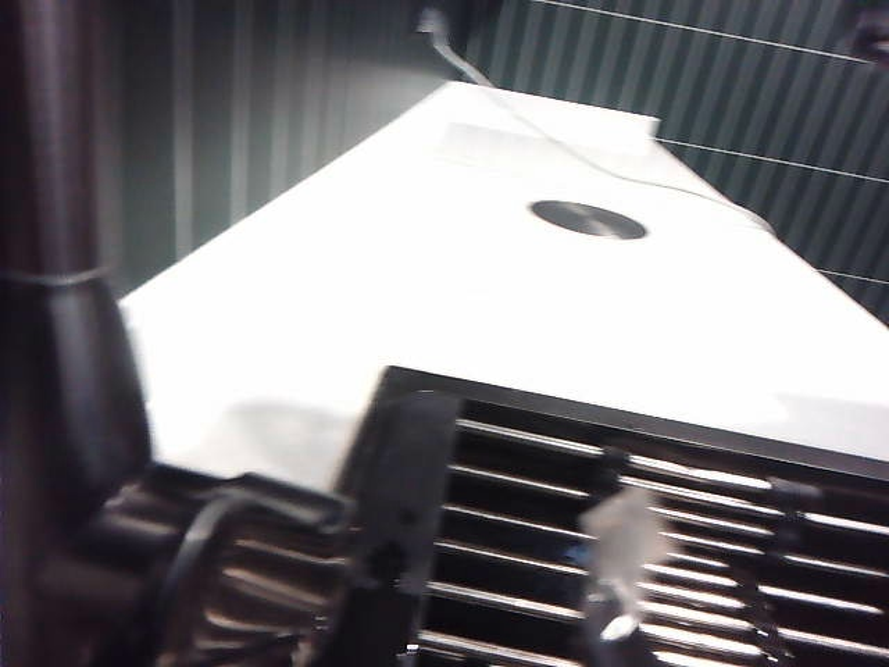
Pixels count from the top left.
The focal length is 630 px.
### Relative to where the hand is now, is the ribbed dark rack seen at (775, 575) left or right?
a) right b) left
a)

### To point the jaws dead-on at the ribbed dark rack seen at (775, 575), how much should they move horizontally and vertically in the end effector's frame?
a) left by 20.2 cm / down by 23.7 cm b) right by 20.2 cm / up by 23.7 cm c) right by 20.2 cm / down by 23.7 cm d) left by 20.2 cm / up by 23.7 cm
c)

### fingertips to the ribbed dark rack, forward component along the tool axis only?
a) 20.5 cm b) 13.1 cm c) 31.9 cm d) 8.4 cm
a)

